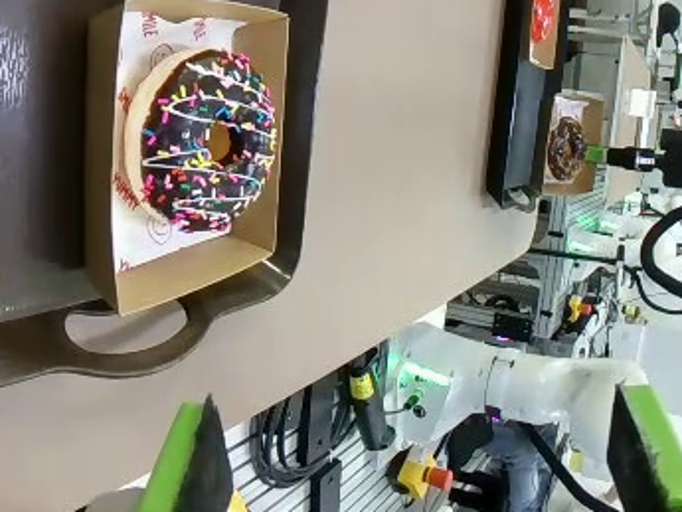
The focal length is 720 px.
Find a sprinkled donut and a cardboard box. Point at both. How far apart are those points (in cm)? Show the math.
Sprinkled donut: at (202, 89), depth: about 33.4 cm
Cardboard box: at (174, 275), depth: about 35.4 cm
Gap in the image plane: about 9.6 cm
Depth gap = 35.4 - 33.4 = 2.0 cm
Straight-line distance = sqrt(gap in the image plane^2 + depth gap^2) = sqrt(9.6^2 + 2.0^2) = 9.8 cm
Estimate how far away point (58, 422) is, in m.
0.318
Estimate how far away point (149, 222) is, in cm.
34.3
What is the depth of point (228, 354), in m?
0.451
